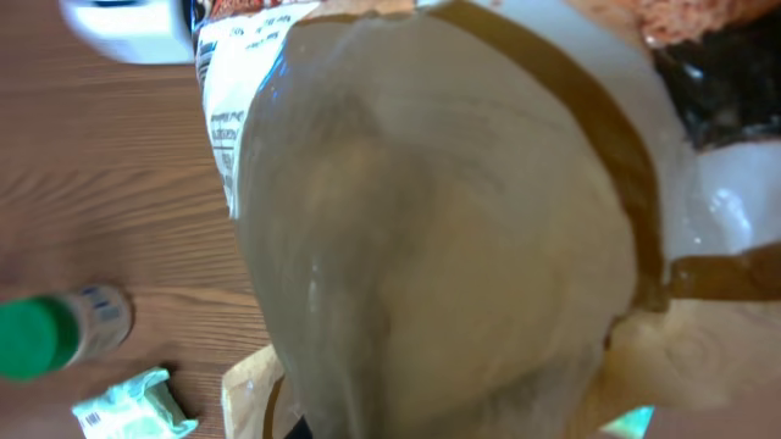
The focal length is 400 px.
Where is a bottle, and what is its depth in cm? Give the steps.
Pixel: (64, 328)
Endpoints: (55, 293), (70, 365)
Apparent size = sqrt((70 - 55)**2 + (365 - 293)**2) = 74 px
True size ~ 6.2 cm
Depth = focal length * true size / apparent size = 400 * 6.2 / 74 = 33.5 cm
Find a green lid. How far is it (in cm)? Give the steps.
Pixel: (39, 324)
Endpoints: (39, 296), (39, 376)
Apparent size = 376 - 296 = 80 px
True size ~ 6.3 cm
Depth = focal length * true size / apparent size = 400 * 6.3 / 80 = 31.5 cm
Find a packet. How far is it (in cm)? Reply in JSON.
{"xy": [134, 412], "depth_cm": 37.0}
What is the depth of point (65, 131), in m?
0.408
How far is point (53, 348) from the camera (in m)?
0.314
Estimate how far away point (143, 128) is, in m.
0.396
